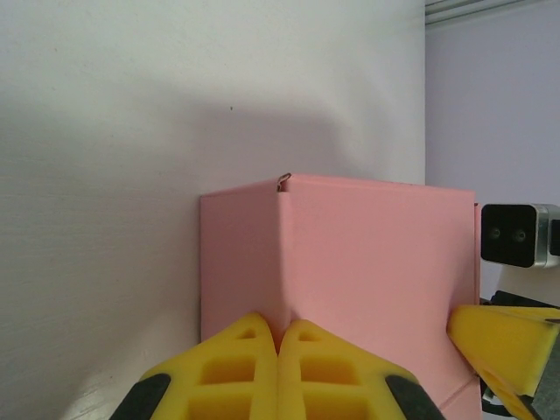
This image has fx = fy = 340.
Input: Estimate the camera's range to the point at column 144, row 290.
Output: The camera is 10.2 cm from the point at column 144, row 290.
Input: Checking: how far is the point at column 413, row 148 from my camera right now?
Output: Somewhere near 55.2 cm.
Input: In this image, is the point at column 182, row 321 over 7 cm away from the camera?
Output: Yep.
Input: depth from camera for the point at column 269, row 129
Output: Maybe 16.4 cm.
